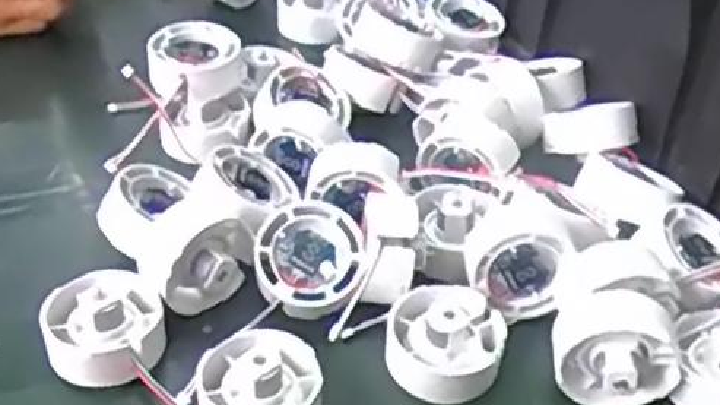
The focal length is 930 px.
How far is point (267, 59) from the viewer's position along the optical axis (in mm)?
606

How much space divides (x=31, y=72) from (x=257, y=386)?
365 mm

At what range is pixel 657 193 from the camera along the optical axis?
1.658 ft

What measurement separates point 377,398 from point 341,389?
0.058 ft

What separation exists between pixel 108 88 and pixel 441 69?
21.7 cm

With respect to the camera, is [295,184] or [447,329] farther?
[295,184]

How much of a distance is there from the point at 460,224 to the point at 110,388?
0.20 m

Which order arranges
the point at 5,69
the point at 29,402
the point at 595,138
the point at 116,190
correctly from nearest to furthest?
the point at 29,402 < the point at 116,190 < the point at 595,138 < the point at 5,69

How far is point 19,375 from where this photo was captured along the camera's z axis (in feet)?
1.41

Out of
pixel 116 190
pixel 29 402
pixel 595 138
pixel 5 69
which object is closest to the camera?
pixel 29 402

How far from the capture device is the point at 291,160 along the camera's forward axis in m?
0.52

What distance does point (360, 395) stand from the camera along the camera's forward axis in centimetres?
43.9

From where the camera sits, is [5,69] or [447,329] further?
[5,69]

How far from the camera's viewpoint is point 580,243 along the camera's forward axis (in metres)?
0.45

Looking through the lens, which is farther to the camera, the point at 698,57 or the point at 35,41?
the point at 35,41

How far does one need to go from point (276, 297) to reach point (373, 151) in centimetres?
9.7

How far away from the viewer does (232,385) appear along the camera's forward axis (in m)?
0.41

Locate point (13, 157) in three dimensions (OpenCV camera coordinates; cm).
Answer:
(-21.8, -2.9, 58.2)

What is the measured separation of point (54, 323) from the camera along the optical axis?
43.5 cm

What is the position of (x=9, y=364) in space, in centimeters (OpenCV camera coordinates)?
(-16.6, 7.7, 43.5)

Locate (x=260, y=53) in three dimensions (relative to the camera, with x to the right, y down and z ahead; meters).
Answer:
(-0.064, -0.096, 0.601)

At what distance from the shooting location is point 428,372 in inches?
16.92

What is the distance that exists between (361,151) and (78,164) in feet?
0.61
